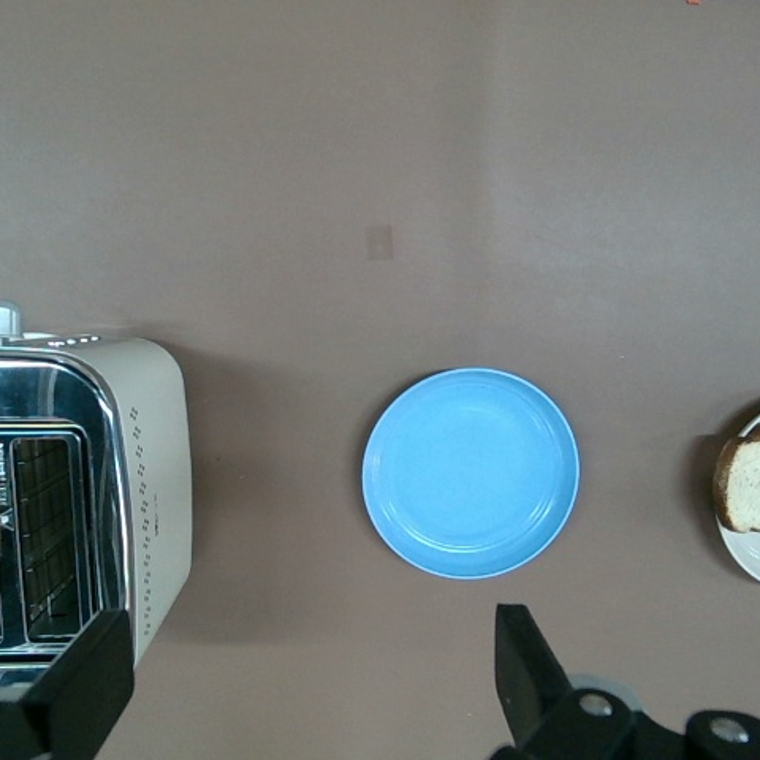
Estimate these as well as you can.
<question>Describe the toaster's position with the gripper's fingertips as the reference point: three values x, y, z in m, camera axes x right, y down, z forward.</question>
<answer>(-0.165, -0.042, 0.216)</answer>
